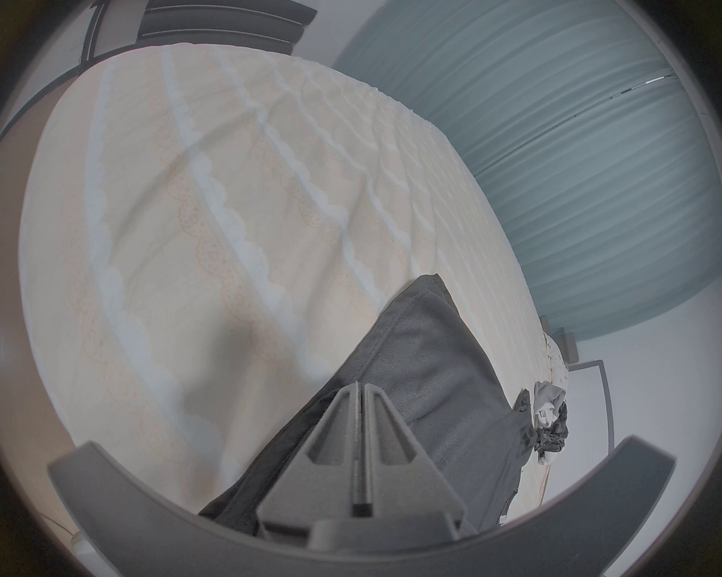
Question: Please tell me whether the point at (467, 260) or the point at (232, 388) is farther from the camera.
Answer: point at (467, 260)

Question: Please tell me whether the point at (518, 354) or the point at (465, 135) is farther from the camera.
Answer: point at (465, 135)

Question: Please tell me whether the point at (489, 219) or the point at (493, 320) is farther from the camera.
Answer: point at (489, 219)

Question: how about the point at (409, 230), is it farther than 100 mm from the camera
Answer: yes

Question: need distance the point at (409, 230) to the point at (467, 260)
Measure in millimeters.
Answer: 184

